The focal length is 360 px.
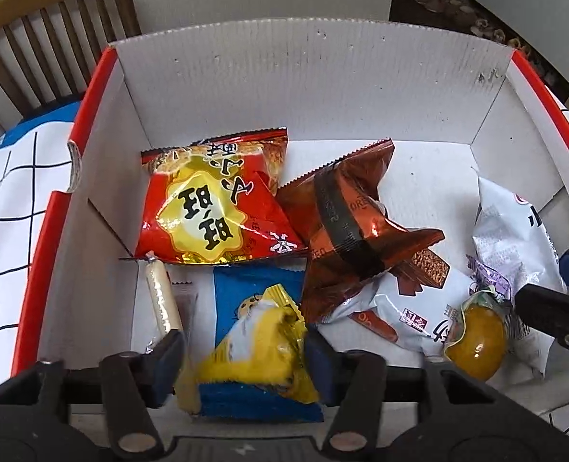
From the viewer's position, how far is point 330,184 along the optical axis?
7.26 inches

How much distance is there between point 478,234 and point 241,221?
0.149 metres

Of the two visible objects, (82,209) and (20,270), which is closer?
(82,209)

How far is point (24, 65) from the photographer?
0.687m

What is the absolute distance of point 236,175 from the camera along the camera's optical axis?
0.662 feet

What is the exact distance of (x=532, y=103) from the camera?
186 mm

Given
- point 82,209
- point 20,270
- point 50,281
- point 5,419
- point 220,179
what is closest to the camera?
point 5,419

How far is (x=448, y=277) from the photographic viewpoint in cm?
19.5

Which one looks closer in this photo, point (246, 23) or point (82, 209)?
point (82, 209)

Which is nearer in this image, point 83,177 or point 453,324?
point 83,177

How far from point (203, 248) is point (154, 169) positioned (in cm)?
5.8

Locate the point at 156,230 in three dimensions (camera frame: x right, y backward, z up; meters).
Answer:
(-0.070, -0.189, 0.001)

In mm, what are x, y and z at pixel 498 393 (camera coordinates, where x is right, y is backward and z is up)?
(54, -70, -38)

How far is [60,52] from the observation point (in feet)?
2.329

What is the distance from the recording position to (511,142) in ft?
0.726

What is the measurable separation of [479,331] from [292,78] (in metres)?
0.191

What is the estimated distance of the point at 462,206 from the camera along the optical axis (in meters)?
0.256

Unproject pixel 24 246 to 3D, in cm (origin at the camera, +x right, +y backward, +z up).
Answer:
(-20.7, -23.2, -1.0)

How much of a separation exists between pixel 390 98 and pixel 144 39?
0.563 feet

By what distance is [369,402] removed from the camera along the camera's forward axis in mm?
74

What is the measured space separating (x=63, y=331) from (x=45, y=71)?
37.03 inches

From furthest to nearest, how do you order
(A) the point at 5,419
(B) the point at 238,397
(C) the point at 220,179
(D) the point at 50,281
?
(C) the point at 220,179 > (B) the point at 238,397 > (D) the point at 50,281 > (A) the point at 5,419

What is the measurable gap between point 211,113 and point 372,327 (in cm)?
18.1
